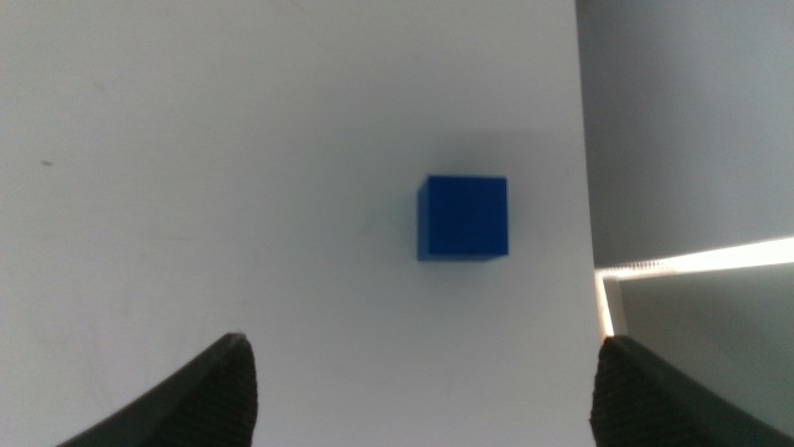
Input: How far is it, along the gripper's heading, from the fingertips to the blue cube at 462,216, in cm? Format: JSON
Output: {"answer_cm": 21.4}
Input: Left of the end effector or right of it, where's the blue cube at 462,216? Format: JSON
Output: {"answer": "right"}
